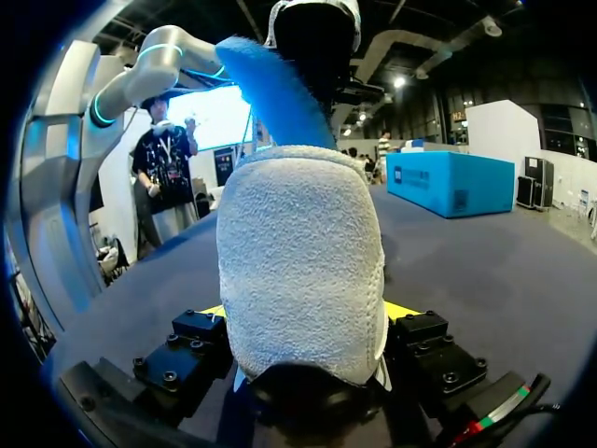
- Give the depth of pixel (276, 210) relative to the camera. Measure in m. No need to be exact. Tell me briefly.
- Along the camera's viewing axis, pixel (276, 210) is 0.06 meters out.
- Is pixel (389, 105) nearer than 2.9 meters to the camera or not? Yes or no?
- no
